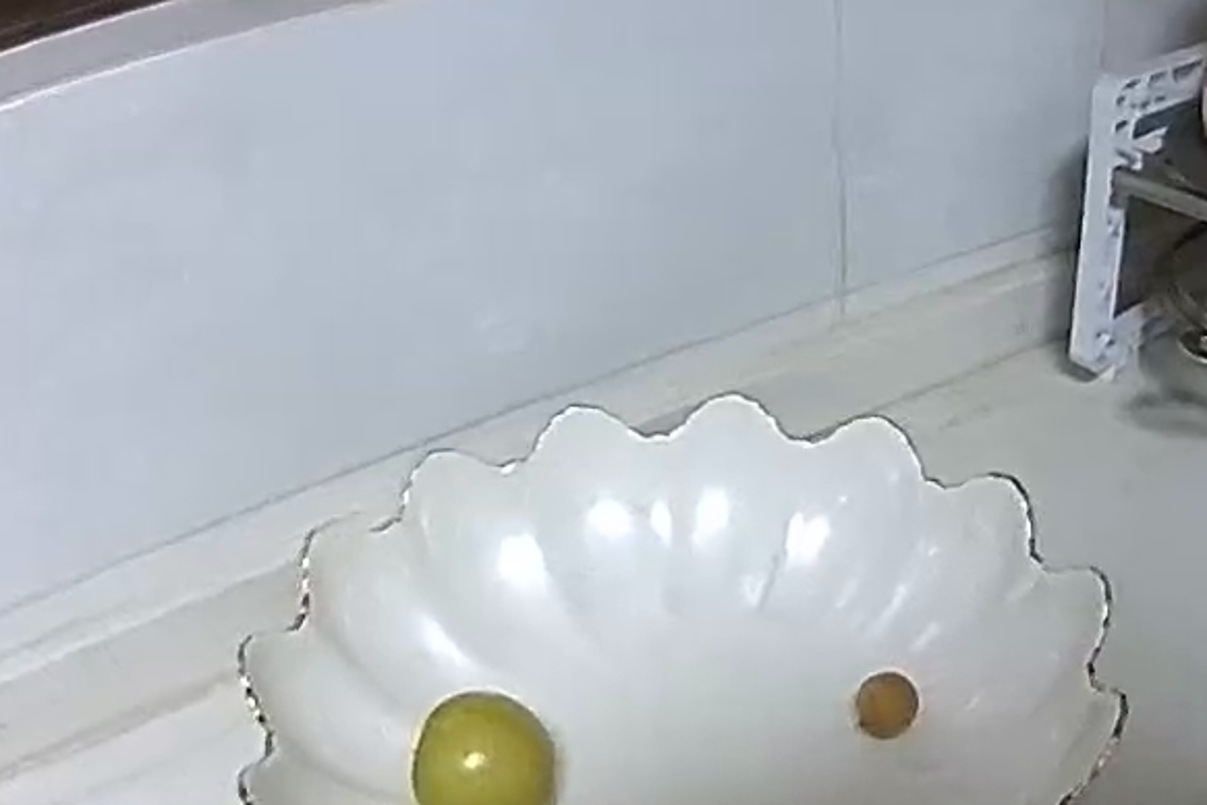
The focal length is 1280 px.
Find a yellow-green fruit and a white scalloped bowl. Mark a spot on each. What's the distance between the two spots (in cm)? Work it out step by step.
Yellow-green fruit: pixel (480, 754), depth: about 39.3 cm
White scalloped bowl: pixel (699, 594), depth: about 50.5 cm
Difference across the image: about 8.1 cm
Depth difference = 50.5 - 39.3 = 11.2 cm
Straight-line distance = sqrt(difference across the image^2 + depth difference^2) = sqrt(8.1^2 + 11.2^2) = 13.8 cm
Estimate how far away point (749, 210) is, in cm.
55.7
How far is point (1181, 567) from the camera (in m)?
0.529
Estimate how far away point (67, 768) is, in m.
0.456
